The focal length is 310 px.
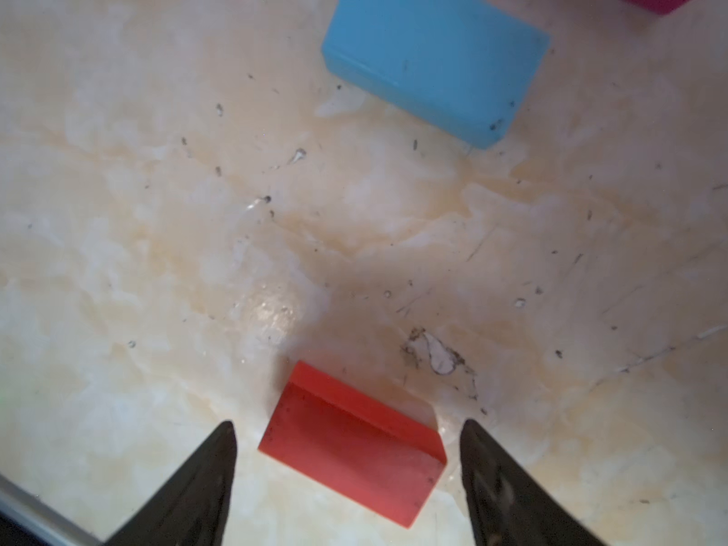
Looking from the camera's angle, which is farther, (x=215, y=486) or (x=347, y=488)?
(x=347, y=488)

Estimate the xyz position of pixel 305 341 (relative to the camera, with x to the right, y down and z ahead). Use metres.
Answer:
(-0.023, 0.024, 0.116)

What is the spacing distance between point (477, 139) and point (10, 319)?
0.625 ft

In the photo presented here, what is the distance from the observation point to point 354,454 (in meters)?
0.107

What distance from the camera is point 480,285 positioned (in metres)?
0.111

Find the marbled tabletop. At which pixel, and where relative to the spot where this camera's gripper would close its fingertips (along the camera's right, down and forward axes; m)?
[93,237], offset (-0.098, -0.062, 0.015)

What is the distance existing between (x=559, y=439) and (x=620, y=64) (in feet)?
0.391

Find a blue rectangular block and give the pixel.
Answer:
[433, 66]

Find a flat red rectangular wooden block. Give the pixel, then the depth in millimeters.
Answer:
(348, 449), 106 millimeters

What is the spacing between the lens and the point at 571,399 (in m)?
0.117

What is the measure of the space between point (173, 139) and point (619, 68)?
148 millimetres

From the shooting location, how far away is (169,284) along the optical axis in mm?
113

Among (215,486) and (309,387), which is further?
(309,387)

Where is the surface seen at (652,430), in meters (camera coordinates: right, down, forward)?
(0.102, 0.053, 0.118)

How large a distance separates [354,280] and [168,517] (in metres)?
0.077

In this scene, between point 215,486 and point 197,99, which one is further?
point 197,99

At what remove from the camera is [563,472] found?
121 millimetres

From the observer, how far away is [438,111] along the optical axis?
9.0cm

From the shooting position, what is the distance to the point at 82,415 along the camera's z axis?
122 millimetres

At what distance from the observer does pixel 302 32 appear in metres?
0.099
